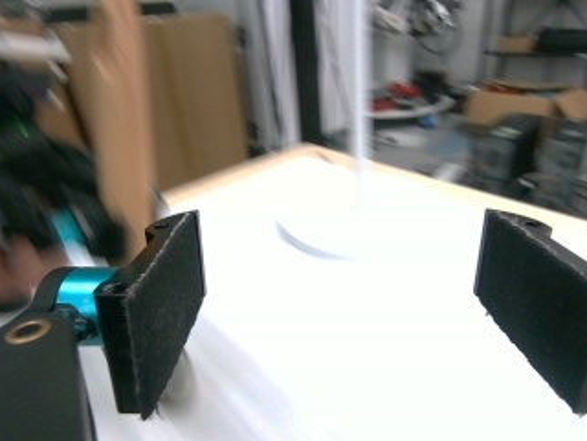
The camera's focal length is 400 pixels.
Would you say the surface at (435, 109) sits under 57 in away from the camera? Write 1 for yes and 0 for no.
0
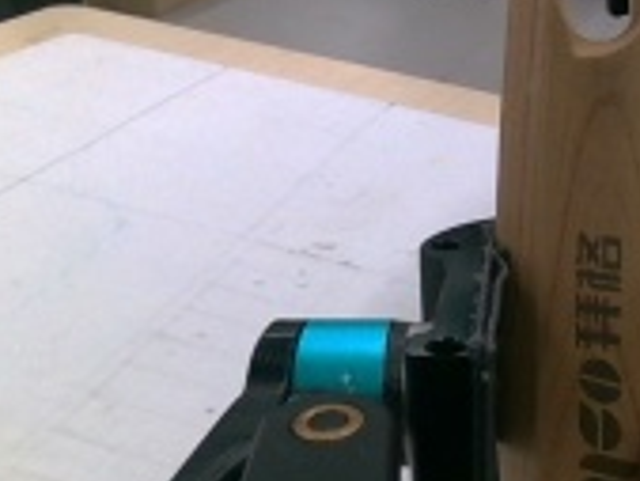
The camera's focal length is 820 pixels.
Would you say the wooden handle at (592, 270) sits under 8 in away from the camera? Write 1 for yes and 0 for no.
1
